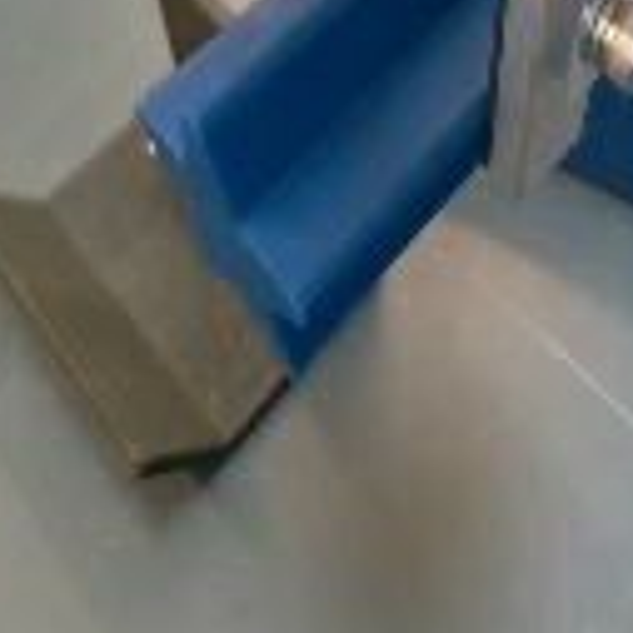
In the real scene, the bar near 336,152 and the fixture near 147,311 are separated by 18.7 cm, point to point.
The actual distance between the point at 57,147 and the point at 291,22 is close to 25.3 cm.
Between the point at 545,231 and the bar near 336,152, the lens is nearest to the bar near 336,152.
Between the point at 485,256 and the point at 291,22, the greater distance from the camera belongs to the point at 485,256.
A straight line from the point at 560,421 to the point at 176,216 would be 15.8 cm long.
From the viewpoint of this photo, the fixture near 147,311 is 29.7 cm away.
